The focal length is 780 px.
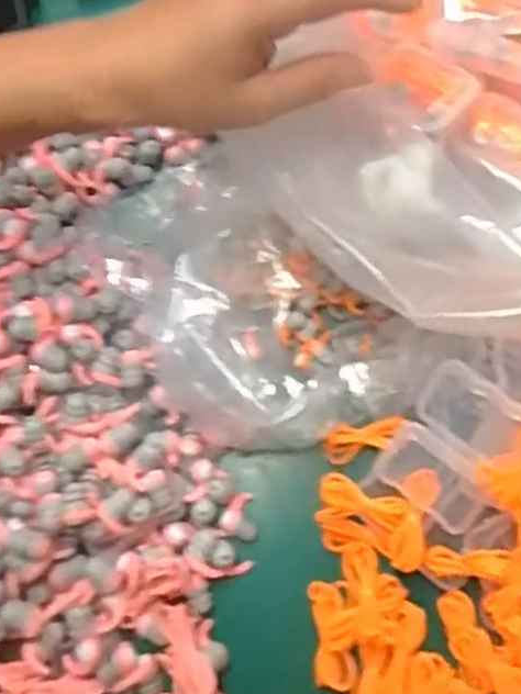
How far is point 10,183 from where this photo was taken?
456 millimetres

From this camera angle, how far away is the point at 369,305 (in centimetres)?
45.0

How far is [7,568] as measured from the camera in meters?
0.416

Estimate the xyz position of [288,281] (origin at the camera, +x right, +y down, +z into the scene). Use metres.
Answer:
(0.016, -0.038, 0.434)

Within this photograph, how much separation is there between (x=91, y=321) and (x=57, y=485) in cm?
8.6

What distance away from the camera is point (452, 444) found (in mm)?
402

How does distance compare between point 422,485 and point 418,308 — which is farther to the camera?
point 422,485

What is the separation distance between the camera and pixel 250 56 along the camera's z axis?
29.0 centimetres

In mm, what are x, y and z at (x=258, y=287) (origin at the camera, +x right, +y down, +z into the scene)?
(-1, -35, 442)

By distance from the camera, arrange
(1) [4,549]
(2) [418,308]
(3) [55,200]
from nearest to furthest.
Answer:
1. (2) [418,308]
2. (1) [4,549]
3. (3) [55,200]

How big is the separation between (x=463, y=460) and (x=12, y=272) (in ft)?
0.851

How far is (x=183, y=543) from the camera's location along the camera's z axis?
0.433 m

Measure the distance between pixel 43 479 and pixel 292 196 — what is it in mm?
188

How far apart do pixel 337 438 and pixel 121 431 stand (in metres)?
0.115

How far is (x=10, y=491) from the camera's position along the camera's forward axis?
1.352 ft

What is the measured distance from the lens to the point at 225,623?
2.238 ft

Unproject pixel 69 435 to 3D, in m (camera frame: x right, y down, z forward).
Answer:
(-0.096, 0.042, 0.419)

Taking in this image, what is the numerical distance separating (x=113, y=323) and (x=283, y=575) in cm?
32.1

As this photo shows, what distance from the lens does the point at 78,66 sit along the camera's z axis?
12.06 inches

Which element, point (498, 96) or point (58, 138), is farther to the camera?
point (58, 138)

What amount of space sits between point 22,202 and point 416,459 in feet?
0.874

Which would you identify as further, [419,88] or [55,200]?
[55,200]

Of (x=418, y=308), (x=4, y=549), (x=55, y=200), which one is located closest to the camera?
(x=418, y=308)
